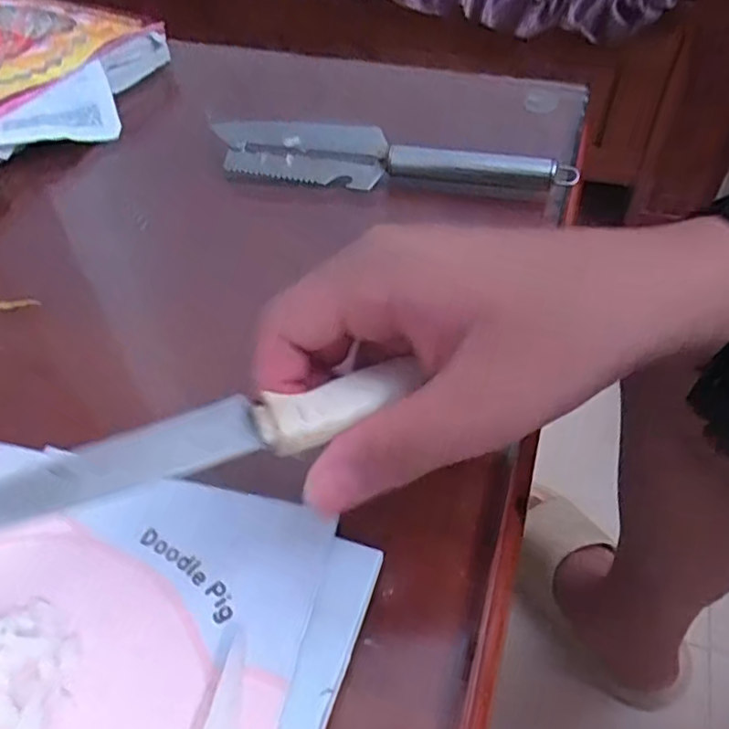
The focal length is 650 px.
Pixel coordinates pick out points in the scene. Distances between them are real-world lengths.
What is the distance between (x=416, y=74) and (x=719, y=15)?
0.459 metres

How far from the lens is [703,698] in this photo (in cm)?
67.7

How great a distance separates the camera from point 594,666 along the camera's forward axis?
2.243 ft

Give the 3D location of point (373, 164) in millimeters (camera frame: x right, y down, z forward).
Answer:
(5, -119, 383)

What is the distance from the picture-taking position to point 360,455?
0.176m

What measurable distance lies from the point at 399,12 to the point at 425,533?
0.782 metres

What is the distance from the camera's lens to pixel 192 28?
102.4 centimetres

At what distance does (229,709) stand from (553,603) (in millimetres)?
586

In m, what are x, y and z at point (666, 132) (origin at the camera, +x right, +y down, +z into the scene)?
(0.477, -0.366, 1.019)

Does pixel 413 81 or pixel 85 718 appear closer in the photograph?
pixel 85 718

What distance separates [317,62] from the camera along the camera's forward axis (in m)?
0.514

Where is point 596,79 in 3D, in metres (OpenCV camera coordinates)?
(0.319, -0.392, 0.886)

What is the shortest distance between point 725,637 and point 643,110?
70.3 cm

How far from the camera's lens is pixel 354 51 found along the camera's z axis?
96.5 cm

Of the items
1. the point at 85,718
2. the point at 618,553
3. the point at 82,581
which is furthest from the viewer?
the point at 618,553

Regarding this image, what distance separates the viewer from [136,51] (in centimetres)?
46.7

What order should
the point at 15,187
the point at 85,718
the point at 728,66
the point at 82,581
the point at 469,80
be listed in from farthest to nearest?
the point at 728,66
the point at 469,80
the point at 15,187
the point at 82,581
the point at 85,718

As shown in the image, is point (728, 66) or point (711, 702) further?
point (728, 66)

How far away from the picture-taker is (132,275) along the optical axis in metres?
0.429

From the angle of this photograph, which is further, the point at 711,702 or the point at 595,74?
the point at 595,74

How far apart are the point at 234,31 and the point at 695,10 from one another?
25.59 inches

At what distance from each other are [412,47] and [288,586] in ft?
2.822

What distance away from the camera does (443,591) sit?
0.790 feet
